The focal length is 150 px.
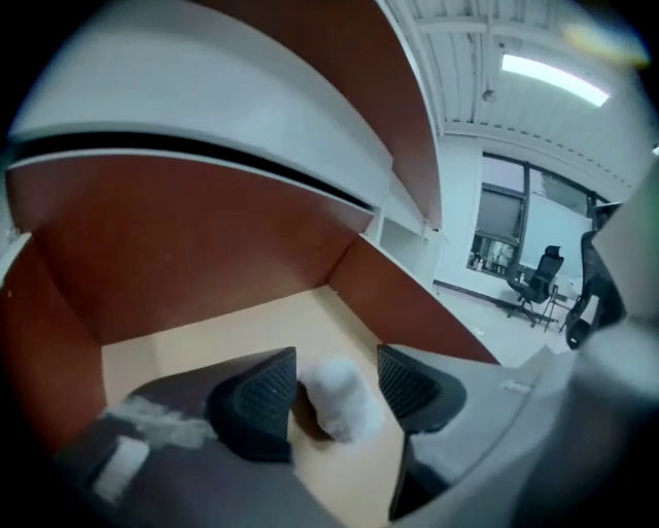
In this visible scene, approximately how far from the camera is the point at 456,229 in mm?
1902

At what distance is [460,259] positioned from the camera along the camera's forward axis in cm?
191.5

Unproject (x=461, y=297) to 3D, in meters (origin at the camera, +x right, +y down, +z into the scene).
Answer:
(1.783, 0.431, 1.760)

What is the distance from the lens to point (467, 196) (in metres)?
1.742

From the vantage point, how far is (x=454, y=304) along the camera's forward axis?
4.876ft

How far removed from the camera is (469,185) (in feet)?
5.596

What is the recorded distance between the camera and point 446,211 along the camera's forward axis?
1.955m

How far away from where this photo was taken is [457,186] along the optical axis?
5.914 feet

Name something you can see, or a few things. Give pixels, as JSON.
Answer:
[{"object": "drawer", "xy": [205, 335]}]

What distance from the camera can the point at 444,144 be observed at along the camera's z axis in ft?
5.865
